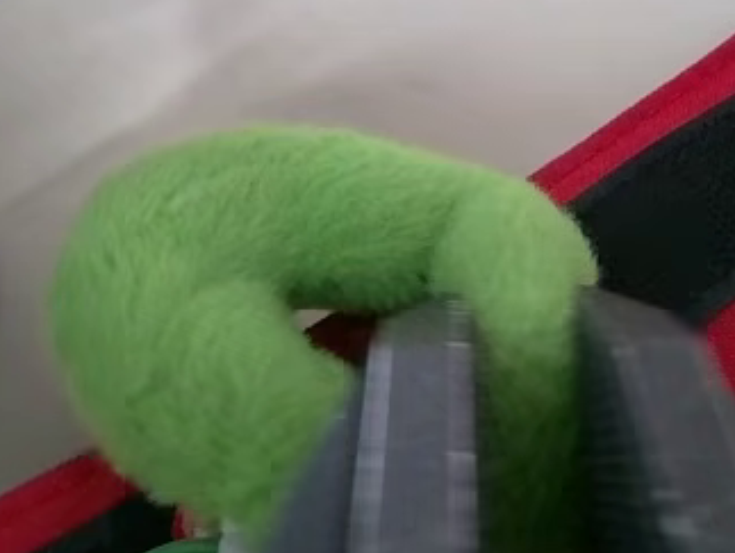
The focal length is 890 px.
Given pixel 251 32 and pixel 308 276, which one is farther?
pixel 251 32

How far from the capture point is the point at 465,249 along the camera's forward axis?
9.5cm

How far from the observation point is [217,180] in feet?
0.331

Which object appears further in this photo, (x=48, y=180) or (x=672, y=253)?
(x=48, y=180)

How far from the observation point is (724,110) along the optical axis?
4.98 inches

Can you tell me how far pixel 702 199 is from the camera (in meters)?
0.120

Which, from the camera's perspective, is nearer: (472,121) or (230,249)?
(230,249)

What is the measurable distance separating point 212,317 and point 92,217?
2.0 centimetres

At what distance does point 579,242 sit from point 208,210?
0.137 ft

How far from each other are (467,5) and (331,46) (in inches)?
0.97

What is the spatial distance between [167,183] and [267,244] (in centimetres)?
1.4

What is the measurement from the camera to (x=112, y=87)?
16.5 centimetres

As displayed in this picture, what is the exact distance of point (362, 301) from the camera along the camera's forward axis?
10.3cm

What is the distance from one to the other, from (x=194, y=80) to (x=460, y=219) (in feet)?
0.262

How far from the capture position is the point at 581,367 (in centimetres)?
8.2

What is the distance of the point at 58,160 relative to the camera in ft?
0.529

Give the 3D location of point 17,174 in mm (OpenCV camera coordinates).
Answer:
(-63, -18, 162)

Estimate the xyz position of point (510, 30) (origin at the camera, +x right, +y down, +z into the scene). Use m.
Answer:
(0.024, -0.041, 0.145)

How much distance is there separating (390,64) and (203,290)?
0.070 meters

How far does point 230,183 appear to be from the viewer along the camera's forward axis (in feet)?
0.331

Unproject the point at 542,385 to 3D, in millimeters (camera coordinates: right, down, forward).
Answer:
(16, 10, 83)
